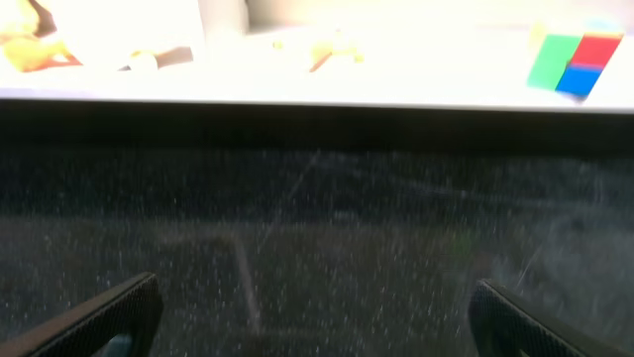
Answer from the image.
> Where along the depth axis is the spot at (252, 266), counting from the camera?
About 249 mm
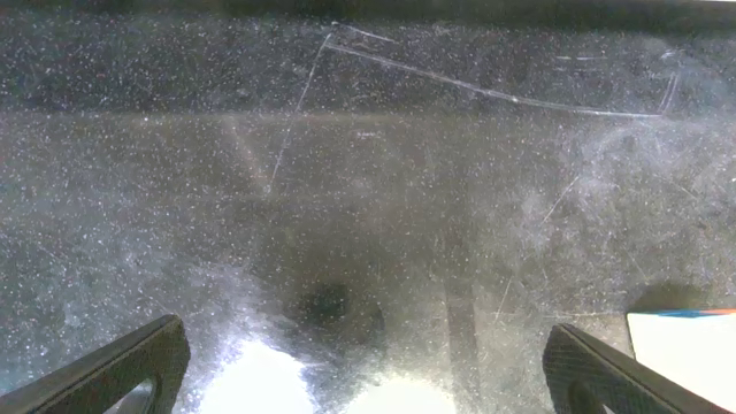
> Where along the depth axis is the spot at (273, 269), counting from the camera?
About 243 mm
